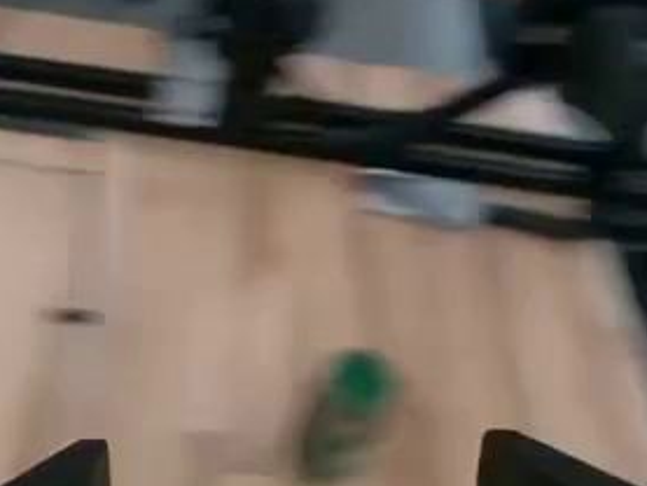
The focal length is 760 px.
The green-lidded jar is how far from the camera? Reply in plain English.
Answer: Estimated at 455 mm.
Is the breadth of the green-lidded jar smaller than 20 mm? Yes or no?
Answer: No.
